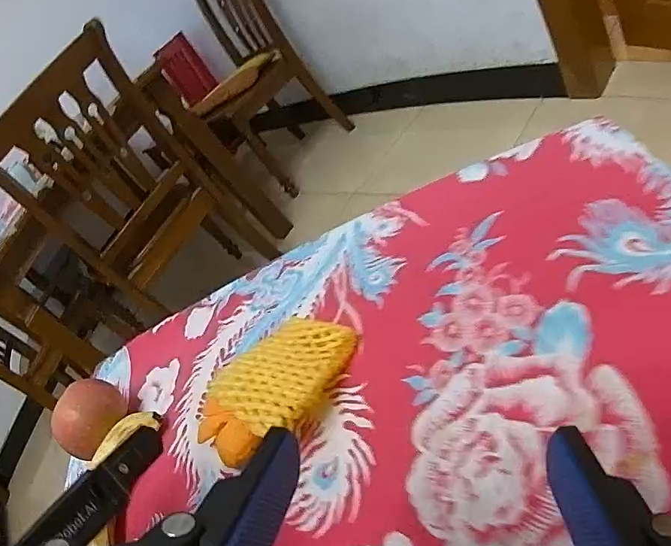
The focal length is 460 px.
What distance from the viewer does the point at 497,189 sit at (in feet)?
0.96

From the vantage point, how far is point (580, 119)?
1.14 meters

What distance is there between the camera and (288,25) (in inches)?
65.94

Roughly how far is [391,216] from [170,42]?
2.11 metres

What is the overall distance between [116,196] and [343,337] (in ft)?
3.21

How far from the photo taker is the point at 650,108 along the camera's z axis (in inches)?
39.57

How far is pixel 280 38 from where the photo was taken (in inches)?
62.63

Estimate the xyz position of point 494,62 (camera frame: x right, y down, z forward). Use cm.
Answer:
(47.8, -69.4, 131.6)

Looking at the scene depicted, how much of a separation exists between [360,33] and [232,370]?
1.58 m

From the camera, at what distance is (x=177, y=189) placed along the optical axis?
1180 millimetres

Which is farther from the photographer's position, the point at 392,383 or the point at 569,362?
the point at 392,383

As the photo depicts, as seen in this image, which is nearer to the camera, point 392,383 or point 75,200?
point 392,383

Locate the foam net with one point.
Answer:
[288,373]

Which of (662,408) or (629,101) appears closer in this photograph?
(662,408)

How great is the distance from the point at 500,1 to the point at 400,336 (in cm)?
126.2

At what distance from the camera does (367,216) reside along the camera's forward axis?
1.160ft

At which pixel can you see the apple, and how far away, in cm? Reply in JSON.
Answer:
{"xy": [86, 407], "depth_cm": 32.5}

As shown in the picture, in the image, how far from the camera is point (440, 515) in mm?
177

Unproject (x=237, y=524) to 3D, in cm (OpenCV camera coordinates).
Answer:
(-2.1, 4.8, 7.9)
